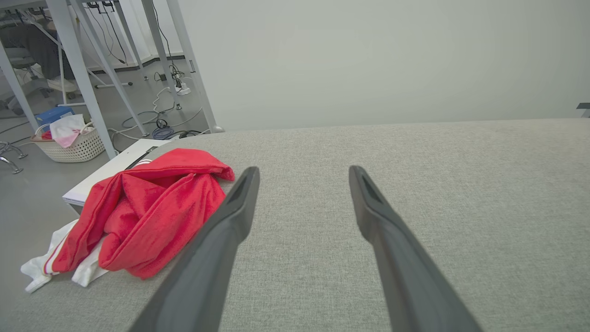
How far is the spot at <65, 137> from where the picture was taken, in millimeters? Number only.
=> 1013
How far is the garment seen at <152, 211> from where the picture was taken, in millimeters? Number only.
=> 213
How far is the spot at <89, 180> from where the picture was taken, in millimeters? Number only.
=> 697
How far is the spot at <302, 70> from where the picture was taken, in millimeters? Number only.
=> 613
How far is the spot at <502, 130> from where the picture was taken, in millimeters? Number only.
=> 400
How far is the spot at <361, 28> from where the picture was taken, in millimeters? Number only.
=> 540
